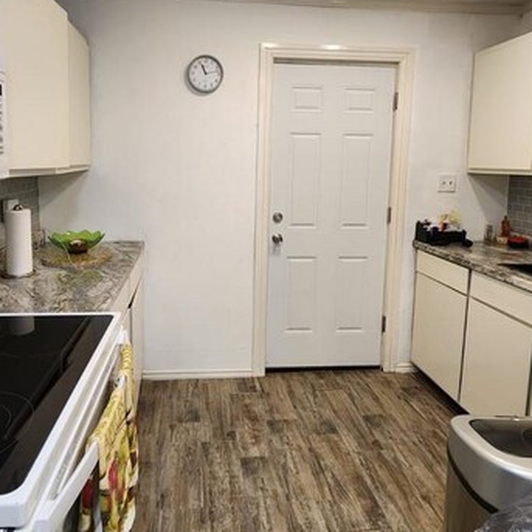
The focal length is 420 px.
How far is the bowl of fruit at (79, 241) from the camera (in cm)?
207.6
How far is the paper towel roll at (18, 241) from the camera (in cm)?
177.2
